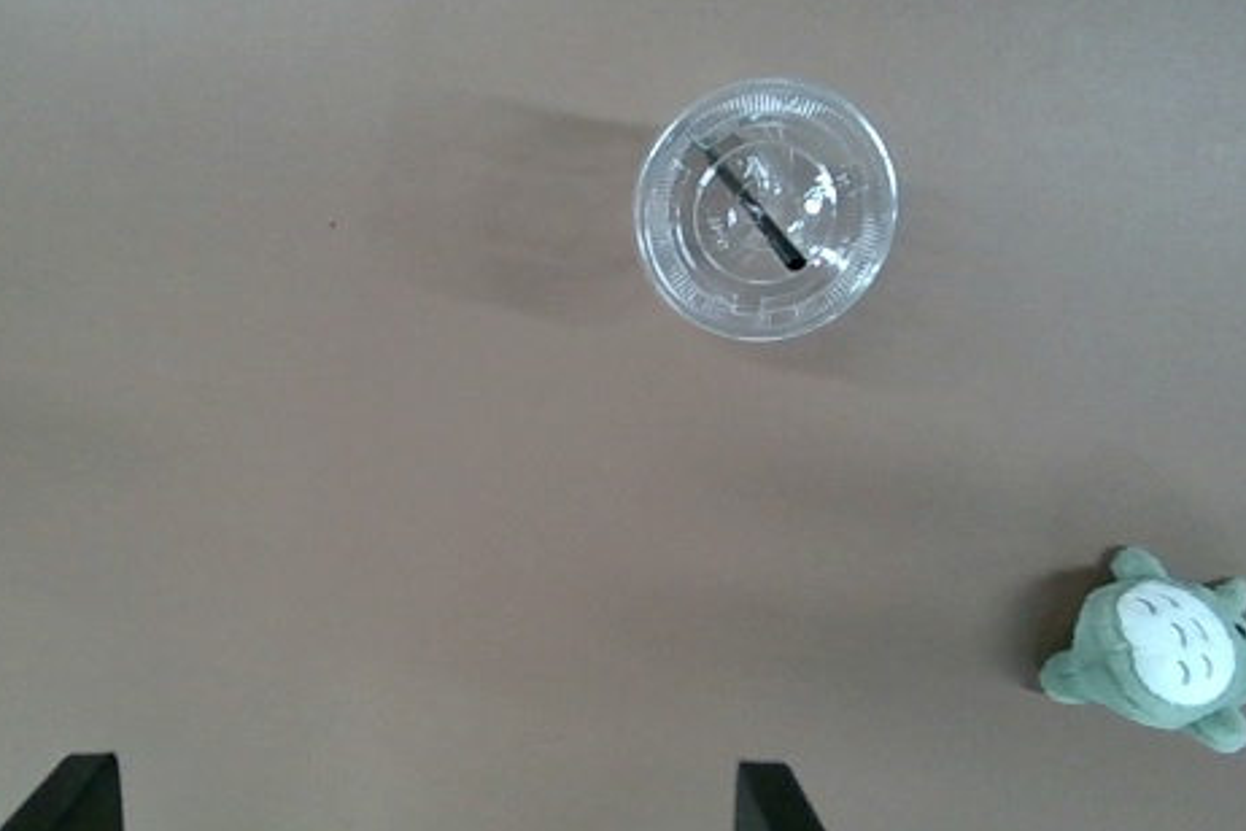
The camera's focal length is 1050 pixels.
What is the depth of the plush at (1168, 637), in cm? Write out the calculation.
True span ≈ 7.5 cm
Edge pixels: (1142, 724), (1186, 582)
Span in pixels = √((1186 - 1142)² + (724 - 582)²) = 149 px
Distance from the camera = focal length × true span / span in pixels = 1050 × 7.5 / 149 = 52.9 cm
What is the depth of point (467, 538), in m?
0.585
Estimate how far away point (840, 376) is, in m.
0.550
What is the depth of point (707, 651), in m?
0.594
